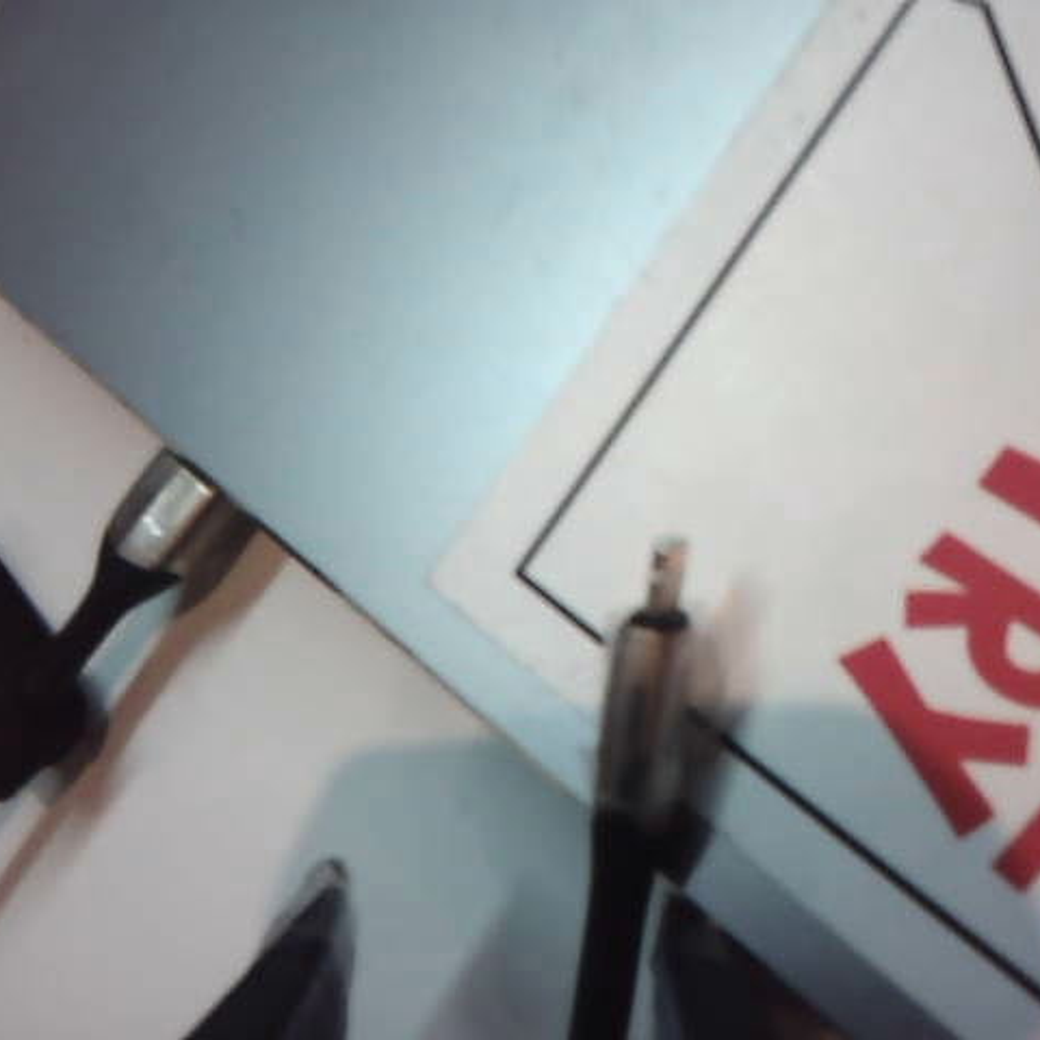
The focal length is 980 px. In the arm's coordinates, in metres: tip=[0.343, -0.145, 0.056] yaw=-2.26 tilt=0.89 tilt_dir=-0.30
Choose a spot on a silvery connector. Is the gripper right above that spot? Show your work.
Silvery connector: at (165, 508)
Going straight down, the gripper lands at: (602, 901)
Error right in the image ≈ -0.057 m
Error up in the image ≈ 0.049 m
Image right, in the arm's axes = (cos(yaw), sin(yaw)) = (cos(-2.26), sin(-2.26)) = (-0.636, -0.772)
Image up, in the arm's axes = (-sin(yaw), cos(yaw)) = (0.772, -0.636)
Move = error right × image right + error up × image up = -0.057 × (-0.636, -0.772) + 0.049 × (0.772, -0.636) = (0.074, 0.013) m
Goal = tip + move = (0.343, -0.145) + (0.074, 0.013) = (0.417, -0.132) m
Length of the move = √(0.074² + 0.013²) = 0.075 m
Lined up (within 0.02 m)? 0.075 ≥ 0.02, so no
